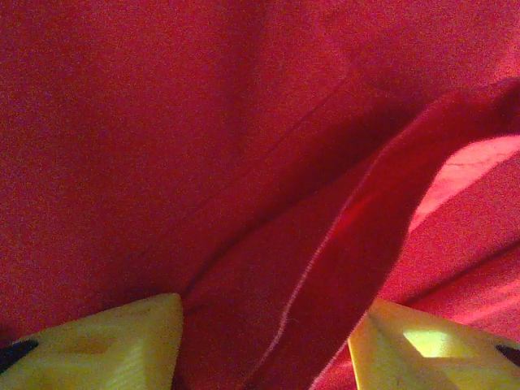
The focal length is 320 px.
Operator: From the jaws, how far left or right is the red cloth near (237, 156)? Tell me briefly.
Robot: That's 0.8 cm to the left.
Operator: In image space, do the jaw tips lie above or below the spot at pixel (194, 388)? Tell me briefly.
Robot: The jaw tips appear above the spot at pixel (194, 388) in the photo.
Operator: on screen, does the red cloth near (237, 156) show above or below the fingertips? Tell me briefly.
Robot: In the 2D image, the red cloth near (237, 156) is above the fingertips.
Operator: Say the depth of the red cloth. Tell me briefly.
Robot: Roughly 9.0 cm.
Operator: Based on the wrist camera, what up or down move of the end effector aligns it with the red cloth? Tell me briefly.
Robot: Around 4.2 cm up, I think.
